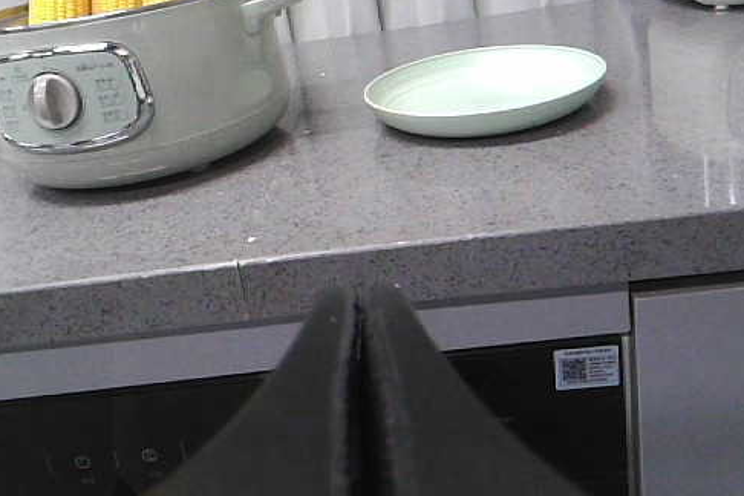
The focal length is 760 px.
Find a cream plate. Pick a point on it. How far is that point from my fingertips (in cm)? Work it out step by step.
Where the fingertips would meet: at (362, 342), depth ≈ 12.0 cm
Cream plate: at (502, 89), depth ≈ 66.2 cm
Forward = object depth - fingertip depth = 66.2 - 12.0 = 54.2 cm
Right of the fingertips ≈ 12.3 cm
Down from the fingertips ≈ -8.6 cm
Distance = sqrt(forward^2 + right^2 + down^2) = sqrt(54.2^2 + 12.3^2 + (-8.6)^2) = 56.2 cm
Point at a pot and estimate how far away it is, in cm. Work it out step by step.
Pixel: (138, 94)
Edge pixels: (127, 11), (154, 176)
Apparent size = sqrt((154 - 127)^2 + (176 - 11)^2) = 167 px
Actual size ≈ 12.1 cm
Depth = focal length * actual size / apparent size = 760 * 12.1 / 167 = 55.1 cm
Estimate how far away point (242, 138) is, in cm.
59.2
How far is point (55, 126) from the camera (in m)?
0.529
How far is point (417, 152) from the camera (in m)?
0.567
